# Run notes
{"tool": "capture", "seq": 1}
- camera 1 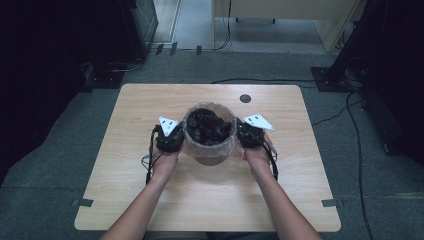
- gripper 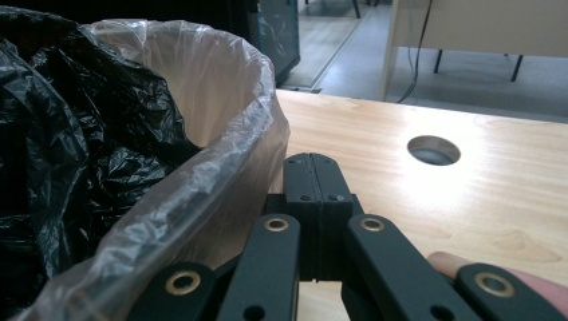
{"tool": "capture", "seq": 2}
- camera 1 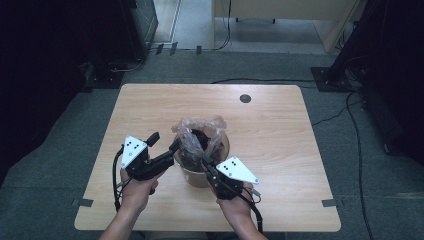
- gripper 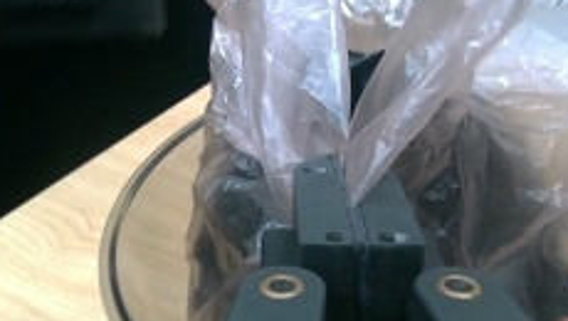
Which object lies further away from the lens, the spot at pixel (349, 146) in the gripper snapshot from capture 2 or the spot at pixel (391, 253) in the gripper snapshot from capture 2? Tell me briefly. The spot at pixel (349, 146) in the gripper snapshot from capture 2 lies farther out.
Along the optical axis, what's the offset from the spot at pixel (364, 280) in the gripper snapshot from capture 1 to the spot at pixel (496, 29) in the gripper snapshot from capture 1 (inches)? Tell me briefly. It's 43.4 inches deeper.
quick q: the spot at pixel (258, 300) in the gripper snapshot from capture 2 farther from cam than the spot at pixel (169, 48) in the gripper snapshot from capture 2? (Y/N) N.
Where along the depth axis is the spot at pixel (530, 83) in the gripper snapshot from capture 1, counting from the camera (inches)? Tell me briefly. About 65.5 inches.
